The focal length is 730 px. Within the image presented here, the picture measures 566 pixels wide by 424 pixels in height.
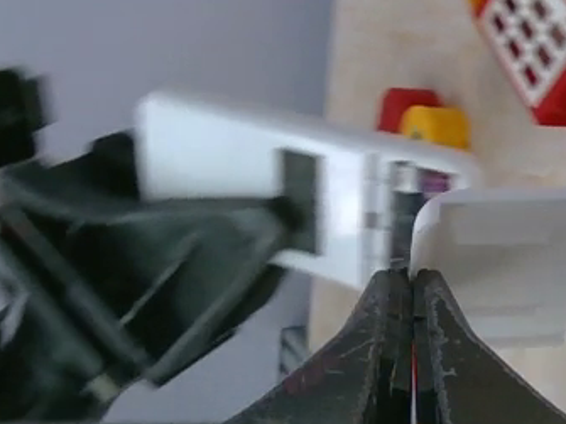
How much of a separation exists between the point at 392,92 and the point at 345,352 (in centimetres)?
44.3

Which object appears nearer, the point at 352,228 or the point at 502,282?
the point at 502,282

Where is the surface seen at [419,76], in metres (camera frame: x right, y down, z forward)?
(0.105, -0.104, 0.549)

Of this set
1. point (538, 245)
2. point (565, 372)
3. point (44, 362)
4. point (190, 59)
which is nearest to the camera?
point (538, 245)

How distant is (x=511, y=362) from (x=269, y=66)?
0.406m

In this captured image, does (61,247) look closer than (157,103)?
No

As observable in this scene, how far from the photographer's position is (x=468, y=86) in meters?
0.489

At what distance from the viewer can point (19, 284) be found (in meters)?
0.299

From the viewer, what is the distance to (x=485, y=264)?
0.445 ft

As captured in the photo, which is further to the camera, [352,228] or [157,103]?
[157,103]

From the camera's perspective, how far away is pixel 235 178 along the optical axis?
0.263m

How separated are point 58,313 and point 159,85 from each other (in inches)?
17.62

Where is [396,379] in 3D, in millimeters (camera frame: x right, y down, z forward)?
(14, 21, 91)

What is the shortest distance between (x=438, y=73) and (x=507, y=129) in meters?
0.094

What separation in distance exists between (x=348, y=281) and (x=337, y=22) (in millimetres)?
480

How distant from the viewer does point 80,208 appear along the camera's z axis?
28.6 centimetres

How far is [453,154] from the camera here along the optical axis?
8.70 inches

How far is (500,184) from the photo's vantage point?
45.9 cm

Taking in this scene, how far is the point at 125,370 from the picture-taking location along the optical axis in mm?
286

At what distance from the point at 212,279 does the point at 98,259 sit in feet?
0.156

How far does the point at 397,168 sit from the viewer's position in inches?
8.81

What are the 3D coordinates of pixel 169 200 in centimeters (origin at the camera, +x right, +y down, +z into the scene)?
(-3.9, -0.5, 27.8)

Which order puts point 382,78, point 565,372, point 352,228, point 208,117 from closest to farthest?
point 352,228, point 208,117, point 565,372, point 382,78
